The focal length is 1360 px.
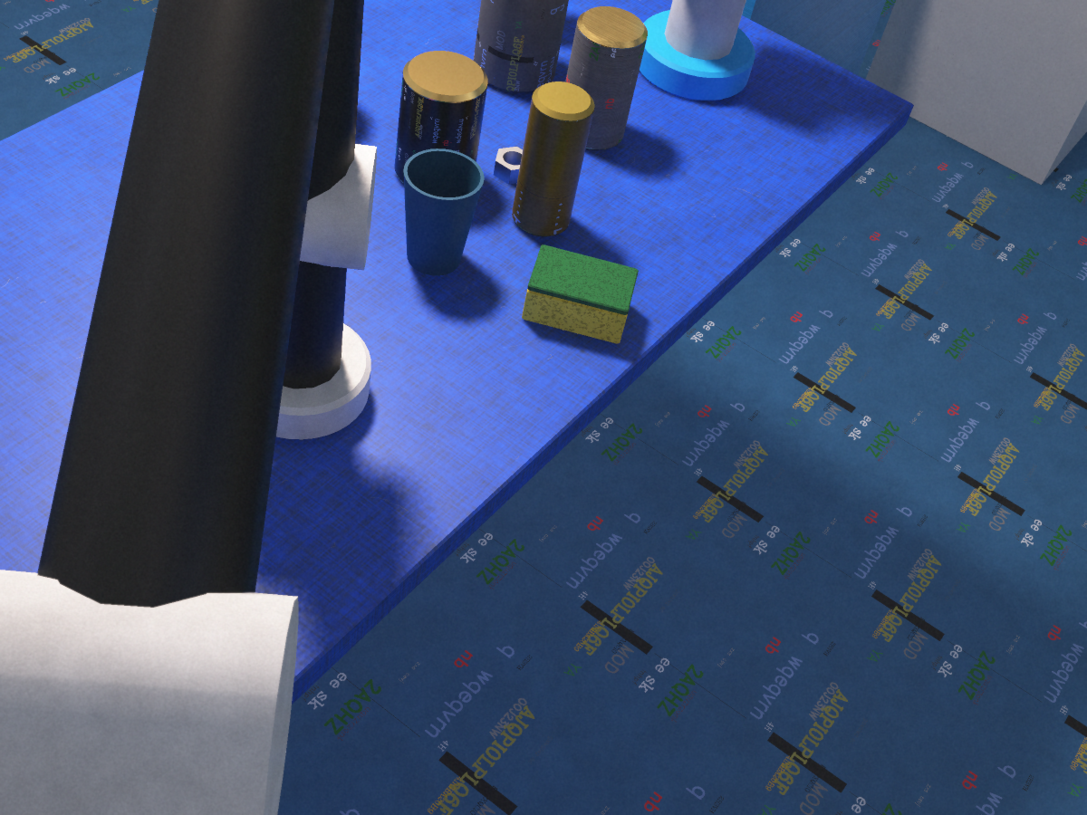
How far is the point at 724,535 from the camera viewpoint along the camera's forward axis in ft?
7.155

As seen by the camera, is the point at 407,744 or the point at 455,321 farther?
the point at 407,744

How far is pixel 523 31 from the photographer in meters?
1.300

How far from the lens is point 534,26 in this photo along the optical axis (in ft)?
4.257

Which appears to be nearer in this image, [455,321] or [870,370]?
[455,321]

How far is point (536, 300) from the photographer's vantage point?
1.120 metres

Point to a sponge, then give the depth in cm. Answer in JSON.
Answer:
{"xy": [580, 293], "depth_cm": 111.3}

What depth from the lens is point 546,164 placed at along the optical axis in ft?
3.783

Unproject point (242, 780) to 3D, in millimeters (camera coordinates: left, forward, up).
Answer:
(78, 353, -97)

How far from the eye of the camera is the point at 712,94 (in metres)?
1.390

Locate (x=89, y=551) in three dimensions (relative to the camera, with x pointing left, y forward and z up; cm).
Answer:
(12.8, 38.2, -4.1)

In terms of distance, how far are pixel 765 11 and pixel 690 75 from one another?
3.195 ft

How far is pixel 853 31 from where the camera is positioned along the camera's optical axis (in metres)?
2.745

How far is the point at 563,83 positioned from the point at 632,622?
1082 mm

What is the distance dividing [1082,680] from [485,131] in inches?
54.07

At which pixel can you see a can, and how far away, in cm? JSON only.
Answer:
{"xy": [607, 69], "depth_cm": 124.2}

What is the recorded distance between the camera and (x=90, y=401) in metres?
0.409

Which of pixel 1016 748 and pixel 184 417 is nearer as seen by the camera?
pixel 184 417

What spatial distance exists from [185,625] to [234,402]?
0.247 ft
